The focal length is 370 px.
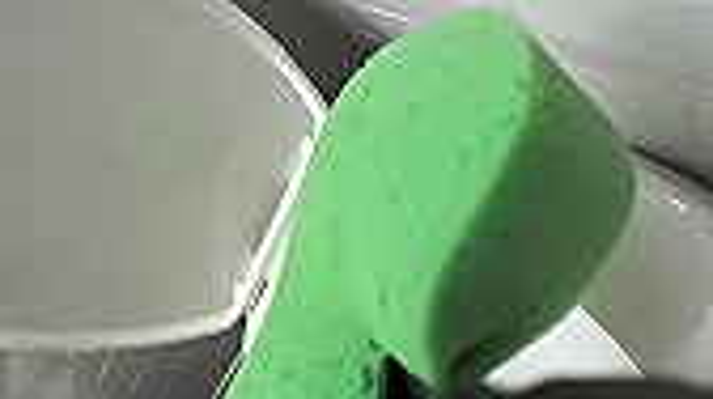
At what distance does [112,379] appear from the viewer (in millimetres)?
802

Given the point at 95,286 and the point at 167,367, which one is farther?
the point at 167,367

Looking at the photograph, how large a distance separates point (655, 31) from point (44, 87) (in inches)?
16.66

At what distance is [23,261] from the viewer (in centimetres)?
33.7

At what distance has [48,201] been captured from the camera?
1.113 ft

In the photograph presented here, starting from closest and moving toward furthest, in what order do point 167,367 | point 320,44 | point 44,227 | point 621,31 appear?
point 621,31 → point 44,227 → point 320,44 → point 167,367

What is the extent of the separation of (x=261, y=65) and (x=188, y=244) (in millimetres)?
206

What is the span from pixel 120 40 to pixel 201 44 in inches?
2.58

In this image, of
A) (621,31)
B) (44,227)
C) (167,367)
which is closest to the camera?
(621,31)

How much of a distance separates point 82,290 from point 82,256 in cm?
3.4

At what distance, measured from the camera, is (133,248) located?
15.07 inches

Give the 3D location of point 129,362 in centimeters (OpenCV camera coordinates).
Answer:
(-47.2, 34.9, 80.5)

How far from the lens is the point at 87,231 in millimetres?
360

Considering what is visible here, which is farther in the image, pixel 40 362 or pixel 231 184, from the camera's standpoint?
pixel 40 362

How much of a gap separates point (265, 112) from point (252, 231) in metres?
0.137

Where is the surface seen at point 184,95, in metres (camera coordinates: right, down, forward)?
(-0.156, -0.104, 0.359)

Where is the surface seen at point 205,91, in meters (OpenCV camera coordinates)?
(-0.137, -0.110, 0.363)

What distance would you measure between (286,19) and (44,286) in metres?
0.503

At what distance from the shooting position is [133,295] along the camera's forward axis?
0.390m

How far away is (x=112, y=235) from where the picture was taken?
1.221 ft

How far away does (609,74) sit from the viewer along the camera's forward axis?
0.217 meters

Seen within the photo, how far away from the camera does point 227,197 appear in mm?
411
